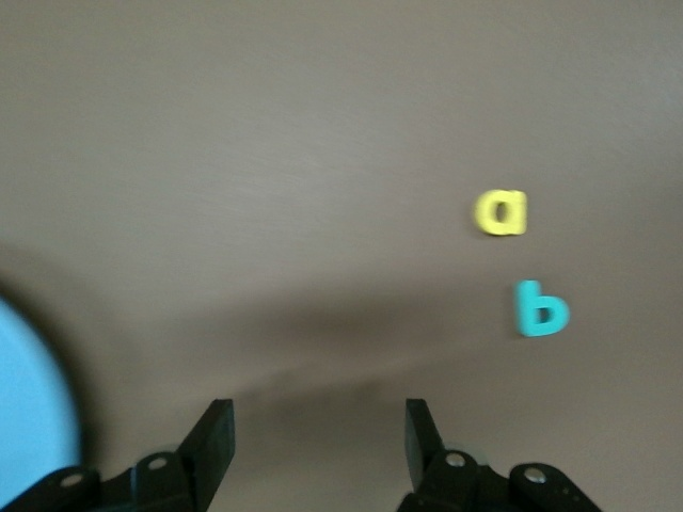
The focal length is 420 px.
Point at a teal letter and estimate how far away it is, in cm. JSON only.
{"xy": [531, 324], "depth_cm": 23.0}
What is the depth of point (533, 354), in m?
0.237
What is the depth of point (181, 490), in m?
0.095
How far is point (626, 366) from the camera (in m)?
0.241
